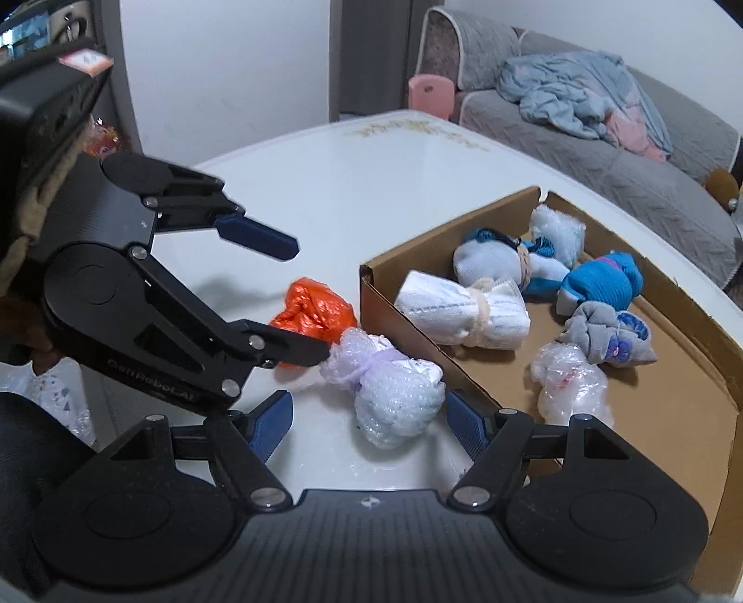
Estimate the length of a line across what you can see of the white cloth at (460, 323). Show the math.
Real size ~ 3.5 cm
Endpoints: (459, 344), (464, 287)
Size in the image = sqrt((464 - 459)**2 + (344 - 287)**2) = 57 px
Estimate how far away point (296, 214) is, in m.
0.328
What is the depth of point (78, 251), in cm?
9.7
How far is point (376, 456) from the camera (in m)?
0.180
